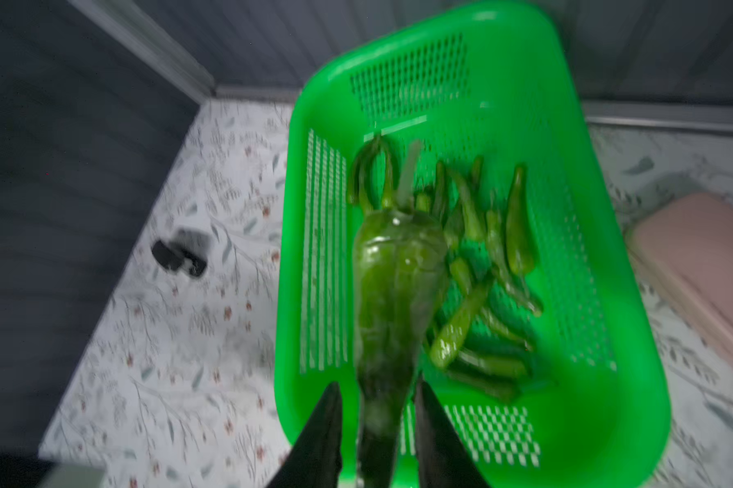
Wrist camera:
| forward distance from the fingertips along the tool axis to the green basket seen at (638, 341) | 5.5cm. |
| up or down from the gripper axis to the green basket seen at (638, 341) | Down. |
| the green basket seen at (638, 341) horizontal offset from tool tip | 14.6cm right. |
